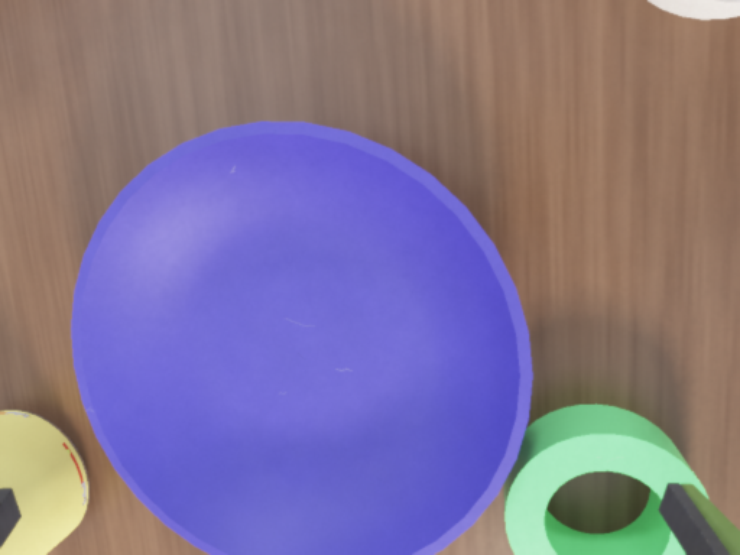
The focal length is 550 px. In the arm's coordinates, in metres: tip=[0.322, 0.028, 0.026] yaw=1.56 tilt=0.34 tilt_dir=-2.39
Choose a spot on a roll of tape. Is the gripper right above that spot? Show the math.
Roll of tape: at (586, 450)
Going straight down, the gripper lands at: (410, 350)
Error right in the image: about 0.049 m
Error up in the image: about -0.018 m
Image right, in the arm's axes = (cos(yaw), sin(yaw)) = (cos(1.56), sin(1.56)) = (0.011, 1.000)
Image up, in the arm's axes = (-sin(yaw), cos(yaw)) = (-1.000, 0.011)
Move = error right * image right + error up * image up = 0.049 * (0.011, 1.000) + (-0.018) * (-1.000, 0.011) = (0.019, 0.049) m
Target = tip + move = (0.322, 0.028) + (0.019, 0.049) = (0.341, 0.077) m
Distance to move = sqrt(0.019^2 + 0.049^2) = 0.053 m
Lined up (within 0.02 m)? 0.053 >= 0.02, so no
